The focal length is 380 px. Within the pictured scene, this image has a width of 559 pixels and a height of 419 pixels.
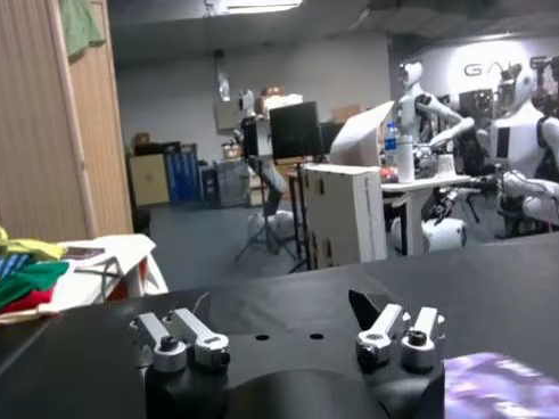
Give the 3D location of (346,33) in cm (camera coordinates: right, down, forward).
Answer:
(115.7, -303.6, 649.7)

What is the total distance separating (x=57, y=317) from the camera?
584mm

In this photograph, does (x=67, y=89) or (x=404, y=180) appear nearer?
(x=404, y=180)

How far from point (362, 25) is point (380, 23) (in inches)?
11.73

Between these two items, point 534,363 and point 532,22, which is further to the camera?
point 532,22

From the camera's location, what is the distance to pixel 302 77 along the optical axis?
6.659 m

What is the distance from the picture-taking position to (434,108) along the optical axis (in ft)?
8.838

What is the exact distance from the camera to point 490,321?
451mm

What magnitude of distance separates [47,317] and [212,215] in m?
5.102

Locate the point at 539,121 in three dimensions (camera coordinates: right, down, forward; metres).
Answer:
(1.232, -0.418, 1.806)

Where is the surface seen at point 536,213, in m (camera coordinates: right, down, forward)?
(1.315, 0.021, 1.943)

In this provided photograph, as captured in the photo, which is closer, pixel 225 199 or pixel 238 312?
pixel 238 312

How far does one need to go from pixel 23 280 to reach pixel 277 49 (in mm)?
6669

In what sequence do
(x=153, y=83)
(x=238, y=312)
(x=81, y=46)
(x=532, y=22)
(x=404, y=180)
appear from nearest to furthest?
(x=238, y=312) < (x=404, y=180) < (x=81, y=46) < (x=532, y=22) < (x=153, y=83)

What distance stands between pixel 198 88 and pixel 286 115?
5.065 metres

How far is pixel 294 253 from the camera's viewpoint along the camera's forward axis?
344.5 centimetres

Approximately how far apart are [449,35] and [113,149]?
20.062 ft

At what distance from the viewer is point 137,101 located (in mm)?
6841

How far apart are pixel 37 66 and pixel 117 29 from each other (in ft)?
14.691

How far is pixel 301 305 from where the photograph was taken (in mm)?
542

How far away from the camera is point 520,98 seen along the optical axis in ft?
5.970

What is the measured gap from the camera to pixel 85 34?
2.052 metres

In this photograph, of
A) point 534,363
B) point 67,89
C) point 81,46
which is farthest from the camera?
point 81,46
